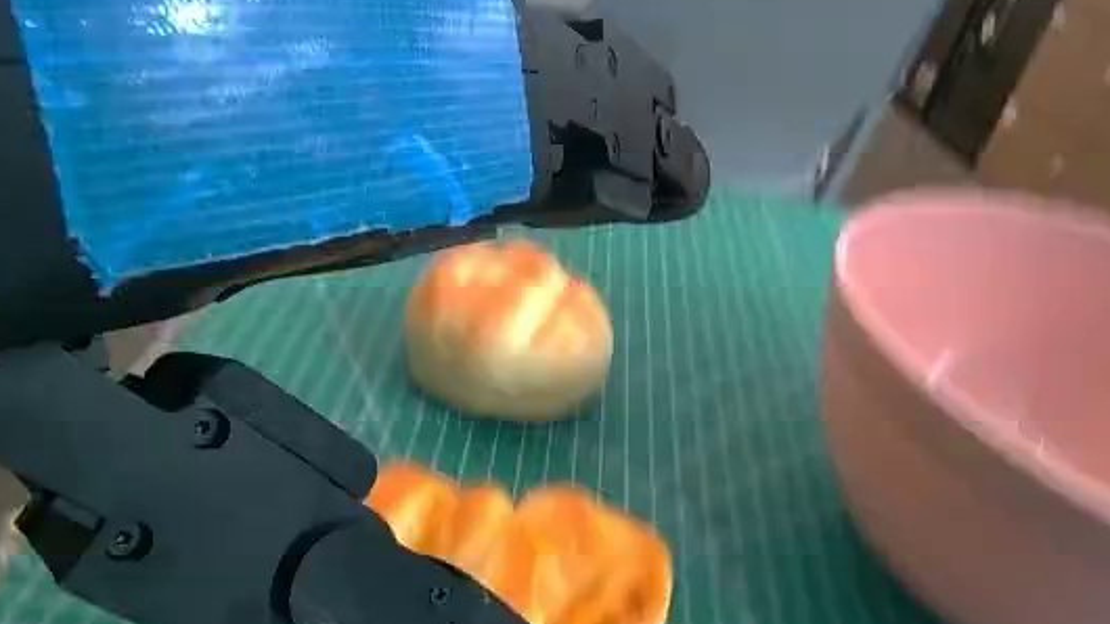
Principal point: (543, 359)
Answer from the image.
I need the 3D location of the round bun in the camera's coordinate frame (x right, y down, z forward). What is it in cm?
(-1.2, -0.9, 28.2)
